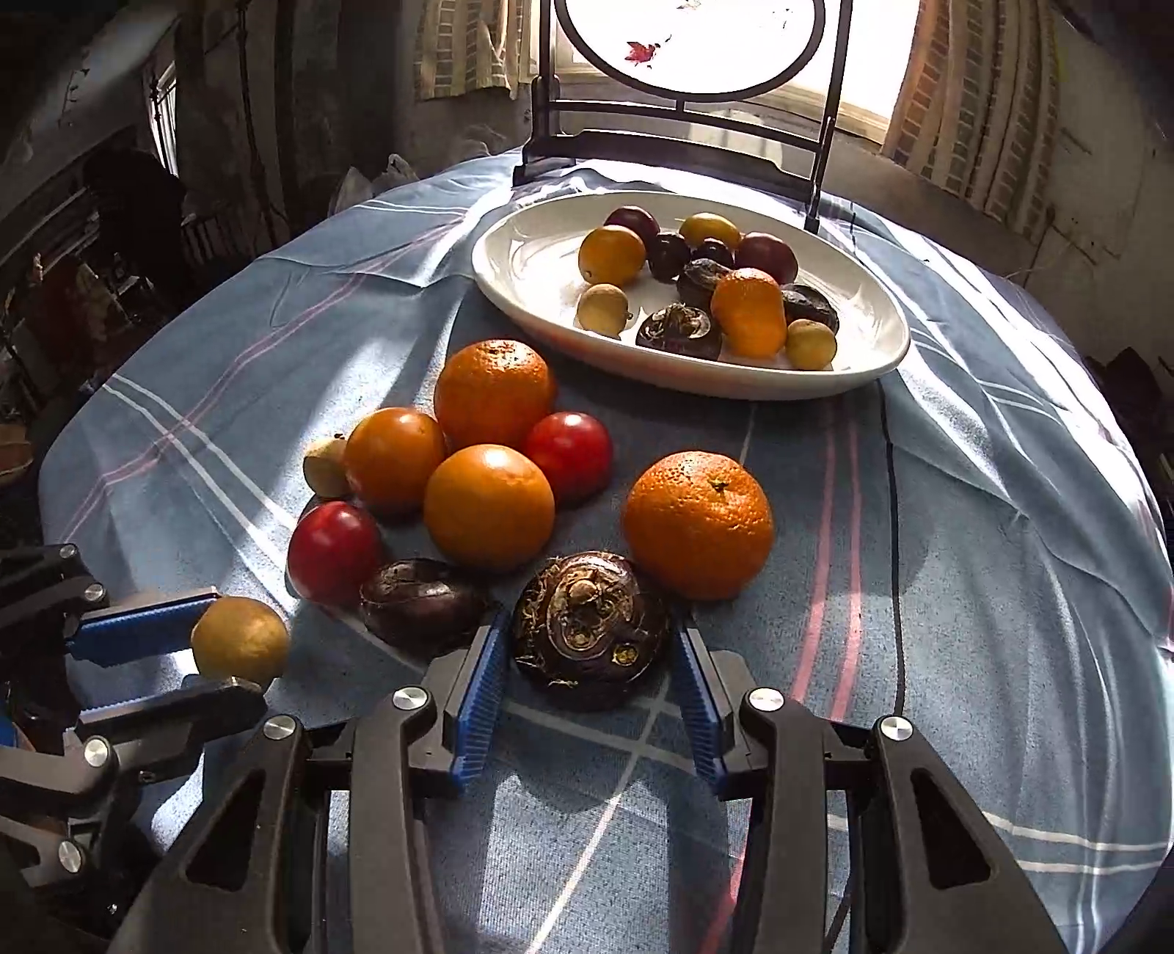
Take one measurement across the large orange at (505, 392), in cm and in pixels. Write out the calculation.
True size ≈ 4.3 cm
Endpoints: (435, 395), (556, 391)
Size in pixels = sqrt((556 - 435)^2 + (395 - 391)^2) = 121 px
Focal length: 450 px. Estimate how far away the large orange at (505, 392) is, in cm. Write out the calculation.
Distance from the camera = focal length * true size / size in pixels = 450 * 4.3 / 121 = 16.0 cm
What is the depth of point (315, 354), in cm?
21.4
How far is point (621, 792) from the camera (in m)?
0.097
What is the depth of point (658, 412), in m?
0.185
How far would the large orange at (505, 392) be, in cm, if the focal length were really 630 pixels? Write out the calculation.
Distance from the camera = focal length * true size / size in pixels = 630 * 4.3 / 121 = 22.4 cm
